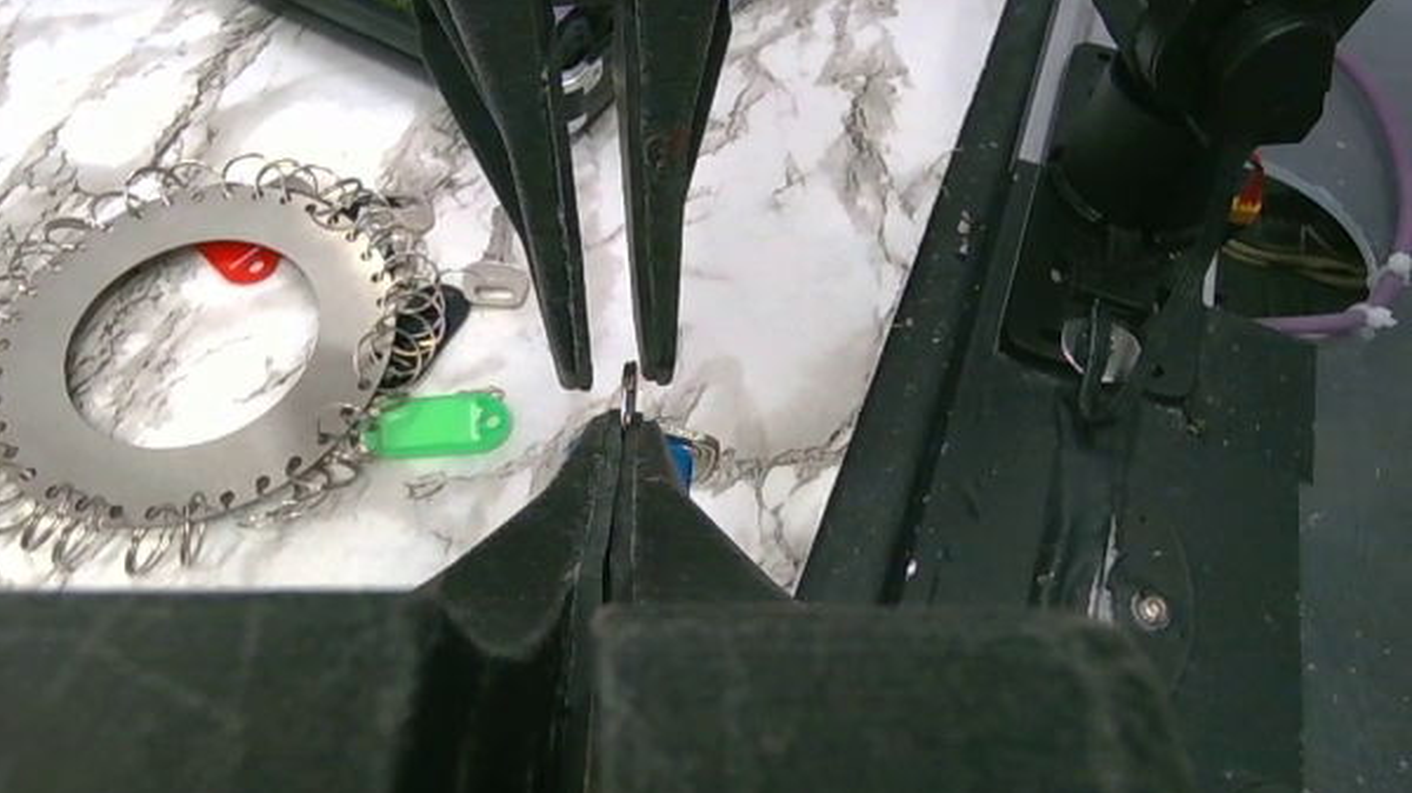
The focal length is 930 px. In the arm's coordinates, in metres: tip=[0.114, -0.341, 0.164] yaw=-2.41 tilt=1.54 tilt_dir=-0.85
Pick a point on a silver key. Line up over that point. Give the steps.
Silver key: pixel (495, 283)
Going straight down, the gripper lands at: (616, 709)
Error right in the image ~ -0.049 m
Error up in the image ~ 0.153 m
Image right, in the arm's axes = (cos(yaw), sin(yaw)) = (cos(-2.41), sin(-2.41)) = (-0.744, -0.668)
Image up, in the arm's axes = (-sin(yaw), cos(yaw)) = (0.668, -0.744)
Move = error right * image right + error up * image up = -0.049 * (-0.744, -0.668) + 0.153 * (0.668, -0.744) = (0.139, -0.081) m
New position = tip + move = (0.114, -0.341) + (0.139, -0.081) = (0.253, -0.422) m
Distance to move = sqrt(0.139**2 + (-0.081)**2) = 0.161 m
Lined up already (within 0.02 m)? 0.161 >= 0.02, so no
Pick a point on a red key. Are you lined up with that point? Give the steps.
Red key: pixel (236, 260)
Going straight down, the gripper lands at: (616, 709)
Error right in the image ~ -0.149 m
Error up in the image ~ 0.161 m
Image right, in the arm's axes = (cos(yaw), sin(yaw)) = (cos(-2.41), sin(-2.41)) = (-0.744, -0.668)
Image up, in the arm's axes = (-sin(yaw), cos(yaw)) = (0.668, -0.744)
Move = error right * image right + error up * image up = -0.149 * (-0.744, -0.668) + 0.161 * (0.668, -0.744) = (0.218, -0.020) m
New position = tip + move = (0.114, -0.341) + (0.218, -0.020) = (0.332, -0.361) m
Distance to move = sqrt(0.218**2 + (-0.020)**2) = 0.219 m
Lined up (within 0.02 m)? 0.219 >= 0.02, so no
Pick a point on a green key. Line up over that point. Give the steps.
Green key: pixel (436, 427)
Going straight down, the gripper lands at: (616, 709)
Error right in the image ~ -0.063 m
Error up in the image ~ 0.089 m
Image right, in the arm's axes = (cos(yaw), sin(yaw)) = (cos(-2.41), sin(-2.41)) = (-0.744, -0.668)
Image up, in the arm's axes = (-sin(yaw), cos(yaw)) = (0.668, -0.744)
Move = error right * image right + error up * image up = -0.063 * (-0.744, -0.668) + 0.089 * (0.668, -0.744) = (0.106, -0.024) m
New position = tip + move = (0.114, -0.341) + (0.106, -0.024) = (0.220, -0.365) m
Distance to move = sqrt(0.106**2 + (-0.024)**2) = 0.109 m
Lined up already (within 0.02 m)? 0.109 >= 0.02, so no
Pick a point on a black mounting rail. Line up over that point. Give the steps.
Black mounting rail: pixel (1130, 460)
Going straight down, the gripper lands at: (616, 709)
Error right in the image ~ 0.177 m
Error up in the image ~ 0.084 m
Image right, in the arm's axes = (cos(yaw), sin(yaw)) = (cos(-2.41), sin(-2.41)) = (-0.744, -0.668)
Image up, in the arm's axes = (-sin(yaw), cos(yaw)) = (0.668, -0.744)
Move = error right * image right + error up * image up = 0.177 * (-0.744, -0.668) + 0.084 * (0.668, -0.744) = (-0.076, -0.181) m
New position = tip + move = (0.114, -0.341) + (-0.076, -0.181) = (0.038, -0.522) m
Distance to move = sqrt((-0.076)**2 + (-0.181)**2) = 0.196 m
Lined up already (within 0.02 m)? 0.196 >= 0.02, so no
